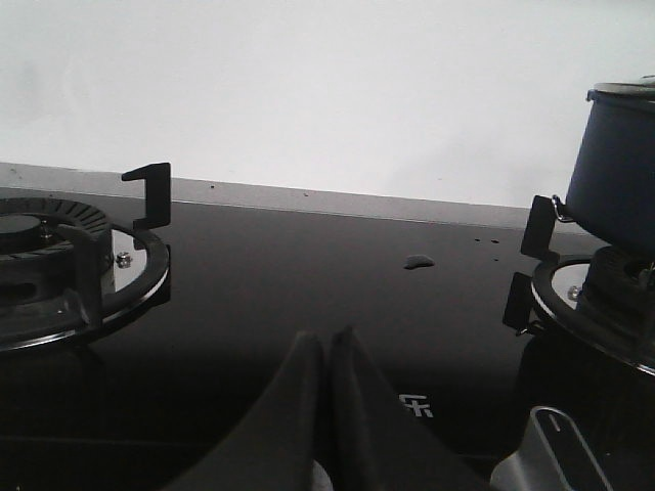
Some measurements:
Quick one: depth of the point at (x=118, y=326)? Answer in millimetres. 282
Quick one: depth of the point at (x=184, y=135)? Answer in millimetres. 545
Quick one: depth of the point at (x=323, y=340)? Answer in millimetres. 106
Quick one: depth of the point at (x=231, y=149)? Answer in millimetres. 554
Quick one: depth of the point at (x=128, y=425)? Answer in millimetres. 216
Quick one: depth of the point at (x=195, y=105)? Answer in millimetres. 534
